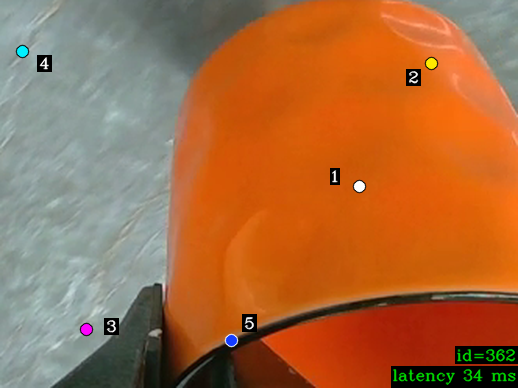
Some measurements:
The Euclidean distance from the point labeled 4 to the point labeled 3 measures 15 cm.
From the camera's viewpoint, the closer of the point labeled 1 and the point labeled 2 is the point labeled 1.
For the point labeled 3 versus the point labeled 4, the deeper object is the point labeled 3.
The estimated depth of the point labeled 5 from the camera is 9 cm.
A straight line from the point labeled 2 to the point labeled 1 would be 4 cm long.
